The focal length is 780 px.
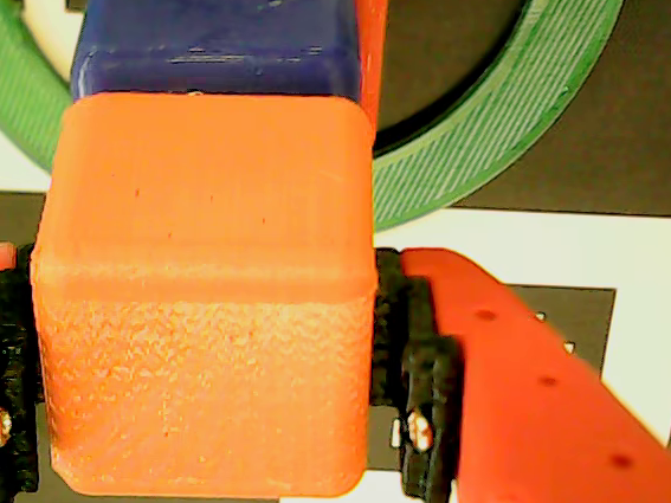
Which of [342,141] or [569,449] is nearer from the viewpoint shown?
[569,449]

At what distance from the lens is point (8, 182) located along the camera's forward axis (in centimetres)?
21.1

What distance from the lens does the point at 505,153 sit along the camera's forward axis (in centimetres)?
20.2

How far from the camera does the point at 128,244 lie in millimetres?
104

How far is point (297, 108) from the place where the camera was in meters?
0.118

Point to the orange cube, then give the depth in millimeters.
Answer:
[204,277], 103 millimeters

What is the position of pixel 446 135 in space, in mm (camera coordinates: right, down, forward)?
(29, -30, 200)

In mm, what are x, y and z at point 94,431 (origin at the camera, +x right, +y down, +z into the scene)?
(-35, 26, 111)

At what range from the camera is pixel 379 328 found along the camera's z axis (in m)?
0.121

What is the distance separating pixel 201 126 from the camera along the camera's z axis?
115 millimetres

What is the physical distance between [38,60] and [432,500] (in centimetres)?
14.9

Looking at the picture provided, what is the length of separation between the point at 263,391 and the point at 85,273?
0.095 ft

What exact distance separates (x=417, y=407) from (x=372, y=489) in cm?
13.9

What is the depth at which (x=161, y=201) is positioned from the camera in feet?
0.354

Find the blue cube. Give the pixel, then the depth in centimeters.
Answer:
(215, 32), 12.3 centimeters

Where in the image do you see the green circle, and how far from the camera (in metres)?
(517, 110), 0.198 metres

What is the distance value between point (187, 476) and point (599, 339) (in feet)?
0.491

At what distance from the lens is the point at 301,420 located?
11.1cm

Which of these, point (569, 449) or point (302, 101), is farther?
point (302, 101)
